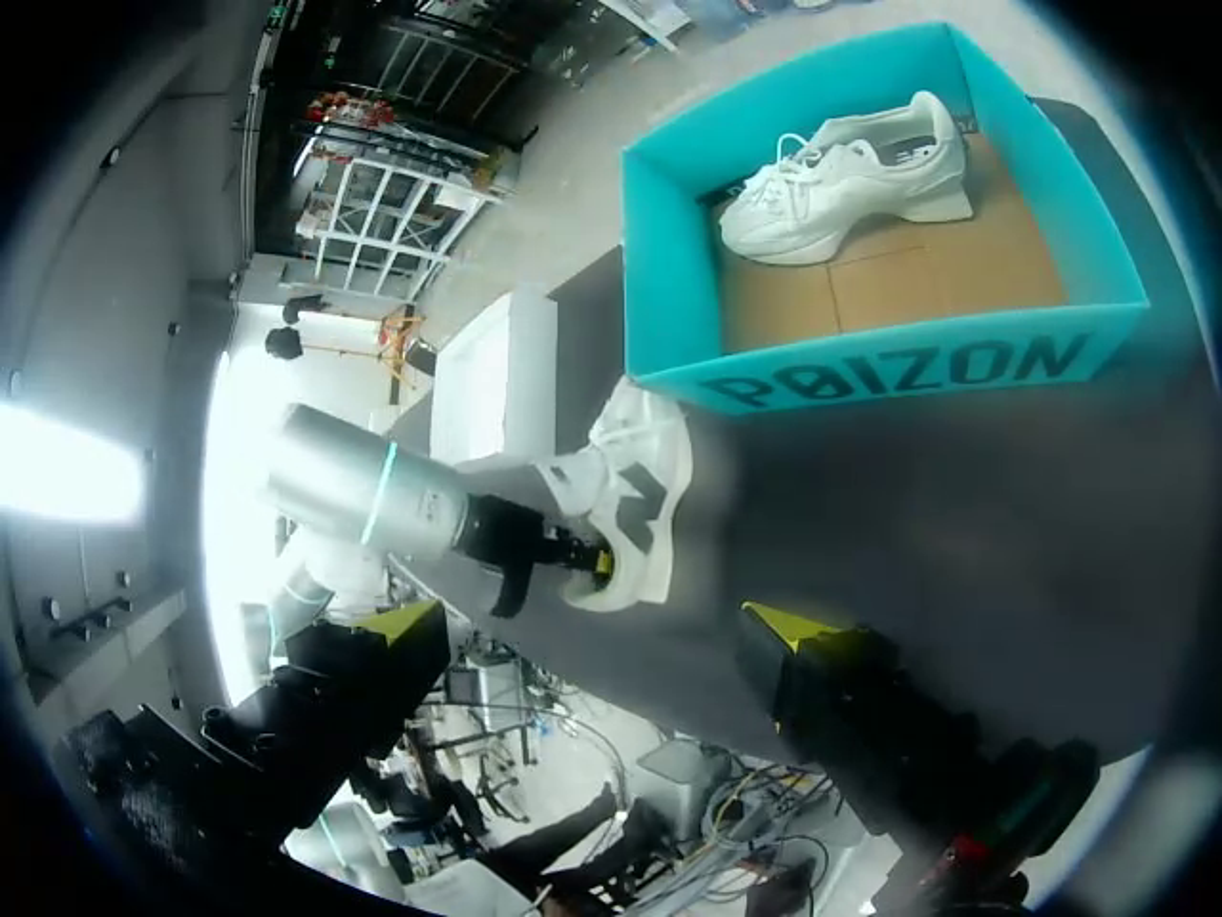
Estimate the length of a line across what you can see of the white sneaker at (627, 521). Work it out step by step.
Actual size ≈ 23.6 cm
Opposite edges: (604, 408), (644, 601)
Size in pixels = sqrt((644 - 604)^2 + (601 - 408)^2) = 197 px
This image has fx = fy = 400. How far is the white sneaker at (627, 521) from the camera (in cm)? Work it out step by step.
Distance from the camera = focal length * actual size / size in pixels = 400 * 23.6 / 197 = 47.9 cm
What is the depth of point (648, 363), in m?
0.335
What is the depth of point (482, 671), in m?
1.920
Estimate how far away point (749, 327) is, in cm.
39.9
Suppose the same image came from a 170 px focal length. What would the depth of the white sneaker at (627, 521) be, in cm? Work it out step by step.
Distance from the camera = focal length * actual size / size in pixels = 170 * 23.6 / 197 = 20.4 cm
